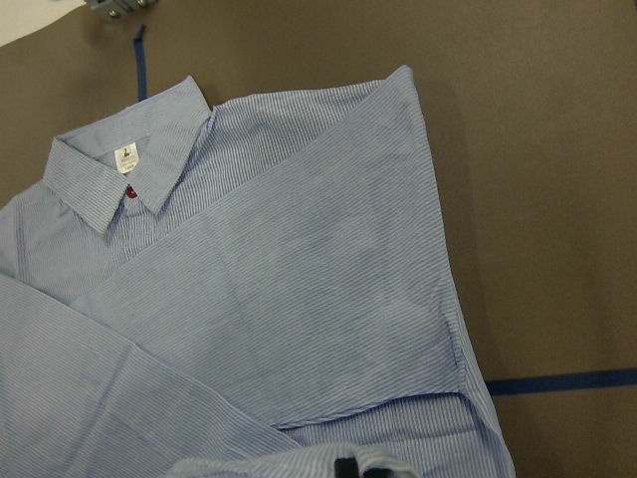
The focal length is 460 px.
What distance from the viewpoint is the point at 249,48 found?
1.316 ft

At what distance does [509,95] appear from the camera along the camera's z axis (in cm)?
32.4

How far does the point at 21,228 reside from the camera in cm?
45.5

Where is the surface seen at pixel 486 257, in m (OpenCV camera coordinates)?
(0.113, 0.014, 0.313)

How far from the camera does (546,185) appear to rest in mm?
308

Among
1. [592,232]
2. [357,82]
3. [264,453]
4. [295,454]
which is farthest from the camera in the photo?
[357,82]

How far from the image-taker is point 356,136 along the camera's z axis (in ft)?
1.149

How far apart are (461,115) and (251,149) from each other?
16.9 cm

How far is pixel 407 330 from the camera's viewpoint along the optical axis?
1.038ft

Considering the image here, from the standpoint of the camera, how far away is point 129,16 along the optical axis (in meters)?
0.449

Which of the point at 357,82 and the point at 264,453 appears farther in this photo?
the point at 357,82

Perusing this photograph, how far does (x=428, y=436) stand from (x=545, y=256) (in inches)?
5.60

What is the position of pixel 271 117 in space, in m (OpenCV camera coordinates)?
(-0.039, -0.098, 0.374)

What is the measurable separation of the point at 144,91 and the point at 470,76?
0.955ft

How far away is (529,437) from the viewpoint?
289 millimetres

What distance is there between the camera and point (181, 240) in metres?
0.391

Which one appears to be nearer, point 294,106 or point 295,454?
point 295,454

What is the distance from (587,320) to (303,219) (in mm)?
205

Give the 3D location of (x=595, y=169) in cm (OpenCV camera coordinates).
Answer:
(18.0, -4.4, 30.0)

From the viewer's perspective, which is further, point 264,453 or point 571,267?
point 264,453

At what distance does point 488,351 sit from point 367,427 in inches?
3.86

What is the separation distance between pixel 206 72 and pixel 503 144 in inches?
10.26

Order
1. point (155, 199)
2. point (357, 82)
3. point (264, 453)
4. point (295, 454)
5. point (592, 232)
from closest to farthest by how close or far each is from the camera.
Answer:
1. point (295, 454)
2. point (592, 232)
3. point (264, 453)
4. point (357, 82)
5. point (155, 199)
